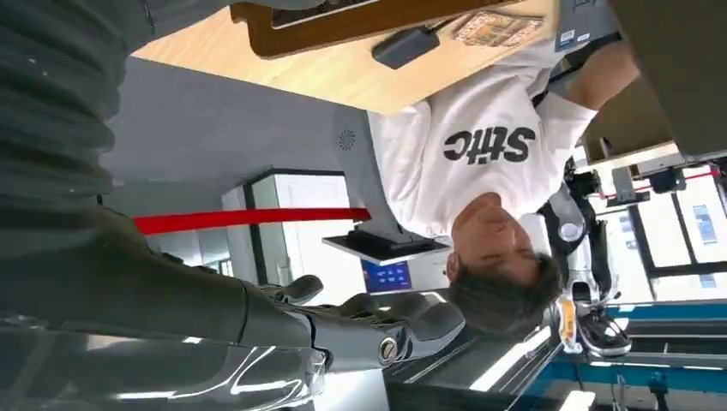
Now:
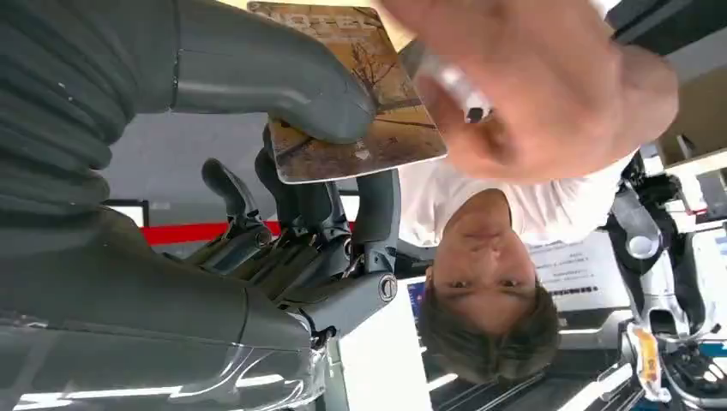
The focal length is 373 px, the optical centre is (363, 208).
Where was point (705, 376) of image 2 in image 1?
[607, 332]
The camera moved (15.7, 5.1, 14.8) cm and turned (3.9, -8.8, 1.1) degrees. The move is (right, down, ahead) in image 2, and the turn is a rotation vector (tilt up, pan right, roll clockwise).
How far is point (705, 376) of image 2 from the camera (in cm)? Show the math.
Same point in image 1: (607, 332)
Lens distortion: small
With the camera's turn undone = (607, 332) rotated by (-3.9, 8.8, -1.1) degrees = (711, 373)
Disparity in x = 711 - 705 = 6 px, too small to triangulate
Estimated depth ~ 142.7 cm
